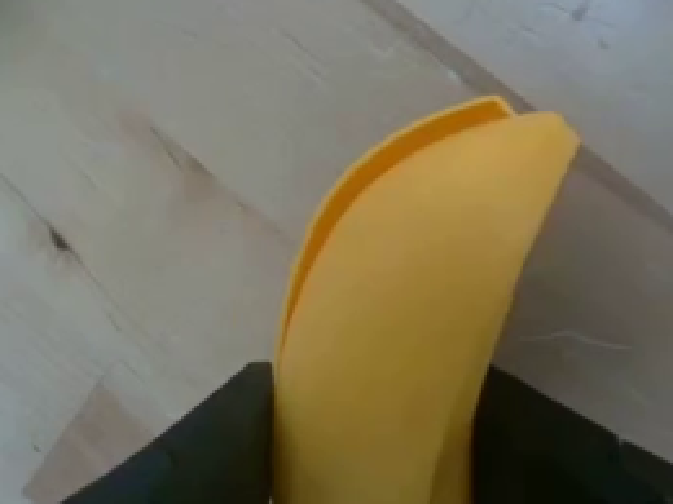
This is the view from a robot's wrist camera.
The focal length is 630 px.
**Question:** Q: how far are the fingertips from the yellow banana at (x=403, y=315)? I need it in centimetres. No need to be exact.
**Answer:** 3

